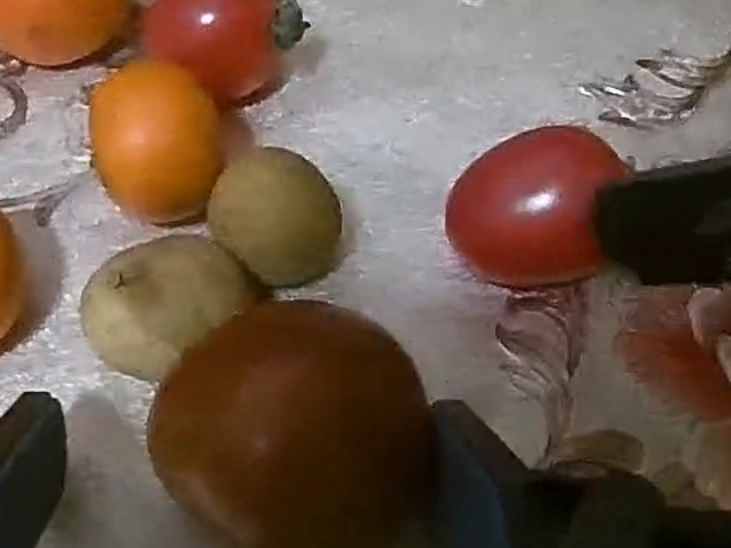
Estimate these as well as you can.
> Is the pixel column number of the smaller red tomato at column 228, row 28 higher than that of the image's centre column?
no
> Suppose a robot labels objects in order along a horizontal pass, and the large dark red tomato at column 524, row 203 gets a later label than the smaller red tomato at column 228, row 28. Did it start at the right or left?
left
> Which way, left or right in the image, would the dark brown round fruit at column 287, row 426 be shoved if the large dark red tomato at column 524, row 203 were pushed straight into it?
left
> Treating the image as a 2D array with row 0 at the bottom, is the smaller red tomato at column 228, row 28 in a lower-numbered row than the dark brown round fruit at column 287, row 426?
no
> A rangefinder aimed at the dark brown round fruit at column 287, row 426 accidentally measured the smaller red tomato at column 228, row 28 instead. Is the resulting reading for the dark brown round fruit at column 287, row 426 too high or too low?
too high
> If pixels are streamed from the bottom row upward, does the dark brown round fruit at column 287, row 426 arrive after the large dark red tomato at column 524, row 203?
no
